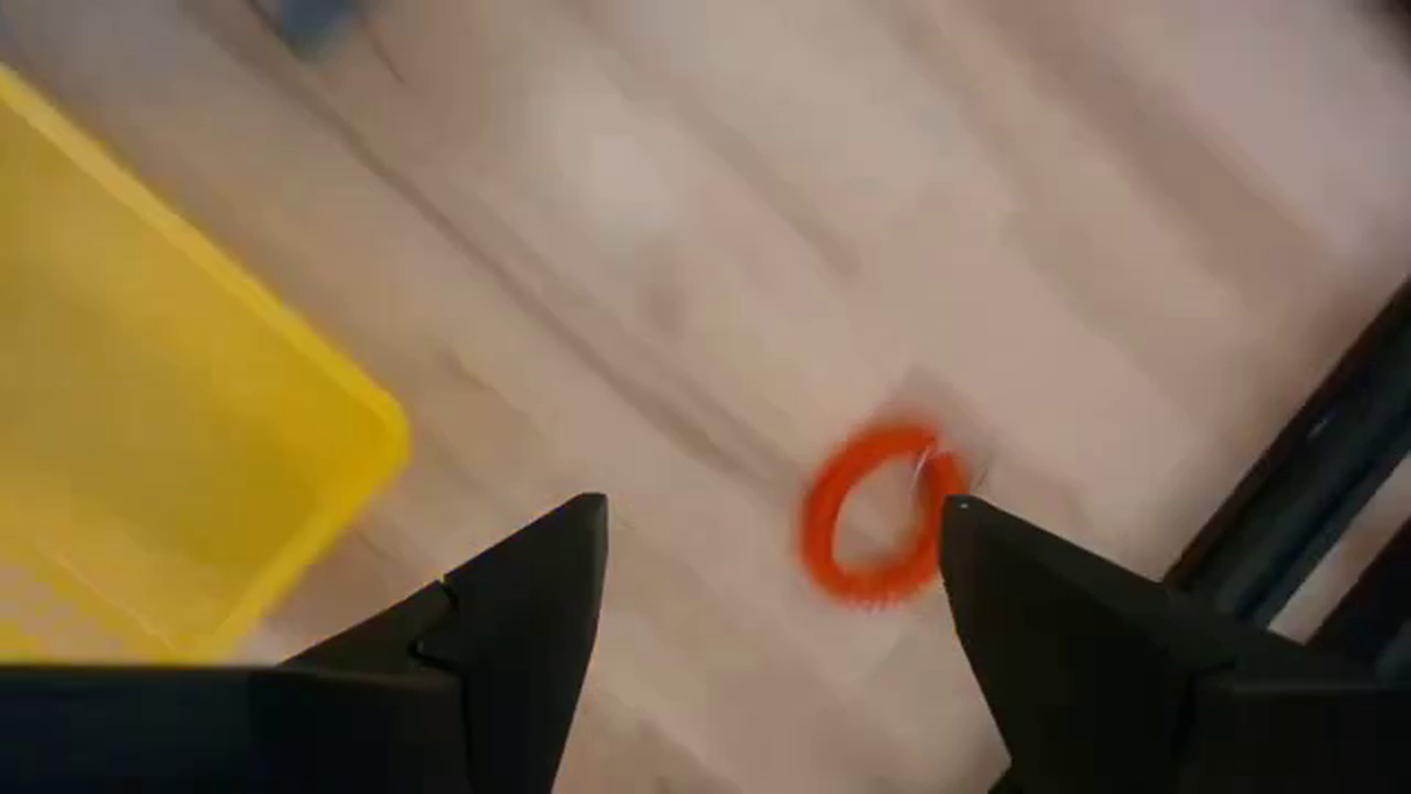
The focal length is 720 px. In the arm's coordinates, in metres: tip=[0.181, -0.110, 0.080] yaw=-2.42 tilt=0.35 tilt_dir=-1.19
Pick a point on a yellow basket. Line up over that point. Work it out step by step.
Yellow basket: pixel (203, 440)
Going straight down, the gripper lands at: (700, 451)
Gap right in the picture ≈ -0.133 m
Gap up in the picture ≈ 0.004 m
Picture right, in the arm's axes = (cos(yaw), sin(yaw)) = (cos(-2.42), sin(-2.42)) = (-0.751, -0.661)
Picture up, in the arm's axes = (-sin(yaw), cos(yaw)) = (0.661, -0.751)
Move = gap right × picture right + gap up × picture up = -0.133 × (-0.751, -0.661) + 0.004 × (0.661, -0.751) = (0.103, 0.085) m
New position = tip + move = (0.181, -0.110) + (0.103, 0.085) = (0.284, -0.025) m
Distance to move = √(0.103² + 0.085²) = 0.134 m
Already lined up (within 0.02 m)? 0.134 ≥ 0.02, so no
